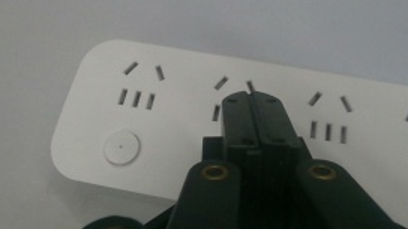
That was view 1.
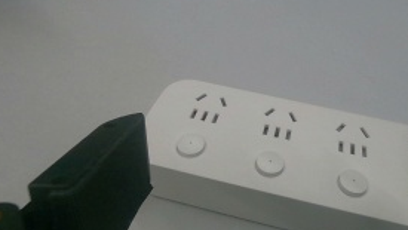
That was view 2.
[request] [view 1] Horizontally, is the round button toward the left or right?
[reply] left
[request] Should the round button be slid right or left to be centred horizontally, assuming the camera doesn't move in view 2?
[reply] left
